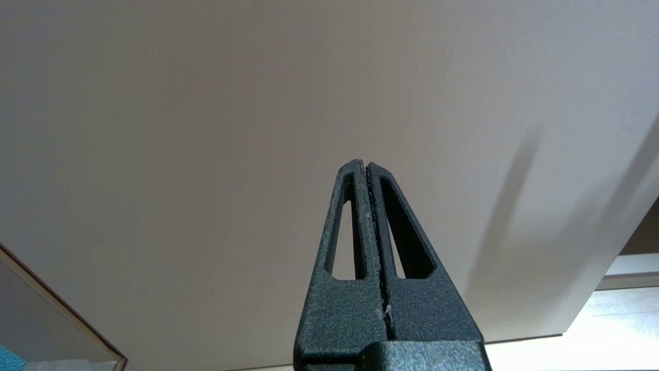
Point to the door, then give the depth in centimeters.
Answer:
(255, 121), 41.3 centimeters

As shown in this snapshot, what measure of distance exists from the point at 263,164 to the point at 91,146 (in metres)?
0.206

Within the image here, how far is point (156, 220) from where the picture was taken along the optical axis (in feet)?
1.685

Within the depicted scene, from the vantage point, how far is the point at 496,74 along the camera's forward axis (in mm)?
380

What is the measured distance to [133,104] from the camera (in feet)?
1.300

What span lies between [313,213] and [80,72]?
0.317 metres

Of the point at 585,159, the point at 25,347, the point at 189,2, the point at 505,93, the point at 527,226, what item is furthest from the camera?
the point at 25,347

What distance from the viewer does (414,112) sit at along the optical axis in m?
0.409

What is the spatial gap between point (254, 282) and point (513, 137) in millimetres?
460

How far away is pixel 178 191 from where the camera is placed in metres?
0.480

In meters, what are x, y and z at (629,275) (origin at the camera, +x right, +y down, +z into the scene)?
(0.695, 0.210, 0.812)

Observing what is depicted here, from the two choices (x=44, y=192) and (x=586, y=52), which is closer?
(x=586, y=52)

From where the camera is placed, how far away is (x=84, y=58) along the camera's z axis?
0.362 meters

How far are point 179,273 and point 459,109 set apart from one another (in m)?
0.502

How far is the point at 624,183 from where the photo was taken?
0.489 m

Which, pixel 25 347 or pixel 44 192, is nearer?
pixel 44 192

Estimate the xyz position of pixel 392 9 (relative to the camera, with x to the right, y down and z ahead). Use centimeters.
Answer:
(6.0, -16.7, 33.7)

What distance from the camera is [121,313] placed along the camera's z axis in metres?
0.678
